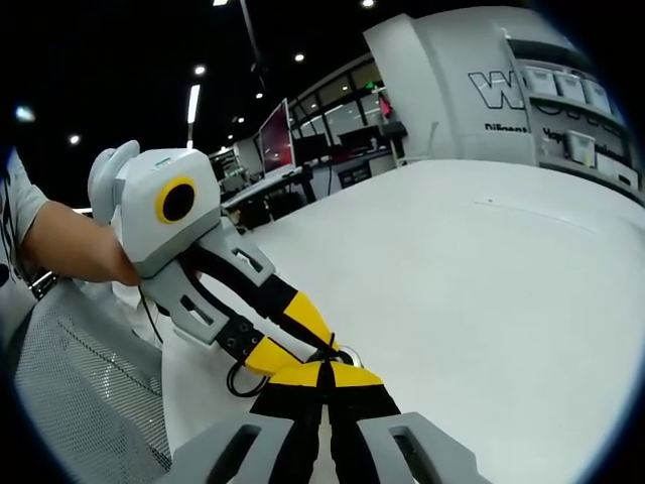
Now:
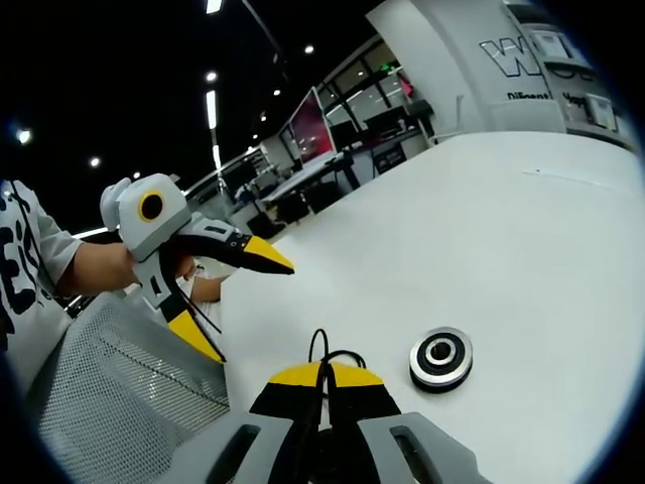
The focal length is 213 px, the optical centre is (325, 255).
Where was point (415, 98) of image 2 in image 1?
[392, 119]
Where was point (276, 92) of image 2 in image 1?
[259, 95]
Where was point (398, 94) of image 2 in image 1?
[376, 113]
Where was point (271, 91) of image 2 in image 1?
[254, 93]
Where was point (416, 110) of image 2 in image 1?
[390, 131]
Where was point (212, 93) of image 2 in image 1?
[197, 87]
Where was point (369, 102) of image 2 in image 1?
[347, 117]
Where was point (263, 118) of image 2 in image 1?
[241, 119]
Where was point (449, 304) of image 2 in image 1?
[363, 324]
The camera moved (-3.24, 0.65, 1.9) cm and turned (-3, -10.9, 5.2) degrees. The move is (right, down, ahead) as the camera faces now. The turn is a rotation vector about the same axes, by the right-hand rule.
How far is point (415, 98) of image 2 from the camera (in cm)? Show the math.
Match in image 1: (392, 119)
Lens distortion: too large to triangulate
Depth by eye ≈ 166.0 cm
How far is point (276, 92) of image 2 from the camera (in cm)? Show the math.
Match in image 1: (259, 95)
Lens distortion: too large to triangulate
Depth by eye ≈ 291.7 cm
